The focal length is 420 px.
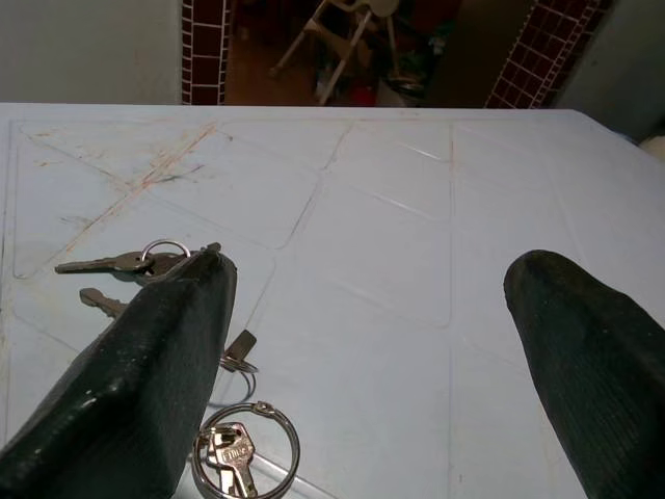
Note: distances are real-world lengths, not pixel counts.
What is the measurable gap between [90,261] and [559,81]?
1159 mm

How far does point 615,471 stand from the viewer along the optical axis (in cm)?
6.5

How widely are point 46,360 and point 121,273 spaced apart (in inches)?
2.19

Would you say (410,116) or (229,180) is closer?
(229,180)

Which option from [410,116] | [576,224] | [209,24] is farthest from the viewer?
[209,24]

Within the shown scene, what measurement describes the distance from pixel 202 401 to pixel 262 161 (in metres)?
0.27

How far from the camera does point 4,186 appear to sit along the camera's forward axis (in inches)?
9.80

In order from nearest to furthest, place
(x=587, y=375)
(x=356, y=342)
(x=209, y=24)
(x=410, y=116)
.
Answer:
(x=587, y=375), (x=356, y=342), (x=410, y=116), (x=209, y=24)

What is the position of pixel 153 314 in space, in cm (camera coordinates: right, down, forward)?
(-2.8, 1.1, 6.7)

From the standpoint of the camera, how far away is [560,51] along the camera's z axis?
1.00 meters

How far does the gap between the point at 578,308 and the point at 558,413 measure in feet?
0.07

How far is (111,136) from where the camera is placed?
12.40 inches

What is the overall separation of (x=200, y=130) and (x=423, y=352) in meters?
0.26

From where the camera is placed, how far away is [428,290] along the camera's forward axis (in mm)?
266

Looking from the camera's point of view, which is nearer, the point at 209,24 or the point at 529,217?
the point at 529,217

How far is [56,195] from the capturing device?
254mm

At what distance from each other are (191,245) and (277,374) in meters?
0.10

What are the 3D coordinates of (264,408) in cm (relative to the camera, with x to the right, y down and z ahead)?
(-2.9, 7.0, 18.1)

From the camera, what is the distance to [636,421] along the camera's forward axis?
0.199 ft

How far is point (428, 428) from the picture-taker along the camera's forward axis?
0.635 ft

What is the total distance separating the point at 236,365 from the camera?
7.60 inches

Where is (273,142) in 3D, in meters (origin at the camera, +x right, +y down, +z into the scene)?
(-0.050, -0.089, 0.364)

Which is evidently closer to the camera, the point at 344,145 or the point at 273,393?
the point at 273,393
